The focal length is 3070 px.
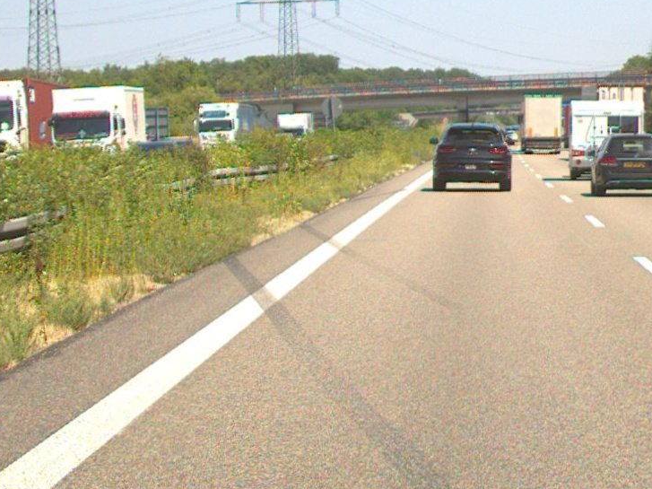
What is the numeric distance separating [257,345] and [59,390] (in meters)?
3.93

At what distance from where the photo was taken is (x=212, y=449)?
14.6m

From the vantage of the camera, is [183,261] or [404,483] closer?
[404,483]

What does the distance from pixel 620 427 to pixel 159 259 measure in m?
15.9

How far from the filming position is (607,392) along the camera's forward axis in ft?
58.5

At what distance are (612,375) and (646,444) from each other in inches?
167

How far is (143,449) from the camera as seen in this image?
14.6 metres

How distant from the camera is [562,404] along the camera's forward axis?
17.1 metres

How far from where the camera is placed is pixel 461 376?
18931 mm

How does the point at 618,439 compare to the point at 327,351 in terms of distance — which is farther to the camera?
the point at 327,351

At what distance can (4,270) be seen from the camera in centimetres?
2406

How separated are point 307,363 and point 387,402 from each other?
259cm

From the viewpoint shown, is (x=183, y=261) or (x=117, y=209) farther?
(x=117, y=209)

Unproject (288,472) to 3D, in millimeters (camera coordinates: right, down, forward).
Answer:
(-167, 1003, 13731)

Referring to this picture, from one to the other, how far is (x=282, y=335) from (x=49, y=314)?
1.76m

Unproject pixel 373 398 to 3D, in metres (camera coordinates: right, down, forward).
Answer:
(0.27, 0.87, 17.40)

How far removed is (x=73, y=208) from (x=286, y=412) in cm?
1373

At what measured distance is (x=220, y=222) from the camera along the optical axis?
3812 cm

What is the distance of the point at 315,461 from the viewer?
46.5ft

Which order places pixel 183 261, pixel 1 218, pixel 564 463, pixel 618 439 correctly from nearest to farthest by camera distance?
1. pixel 564 463
2. pixel 618 439
3. pixel 1 218
4. pixel 183 261

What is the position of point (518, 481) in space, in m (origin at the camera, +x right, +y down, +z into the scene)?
(0.84, 1.02, 13.34)

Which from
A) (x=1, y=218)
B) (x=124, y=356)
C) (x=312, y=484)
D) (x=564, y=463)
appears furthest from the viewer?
(x=1, y=218)

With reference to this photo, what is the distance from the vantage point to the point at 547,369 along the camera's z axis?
1960cm
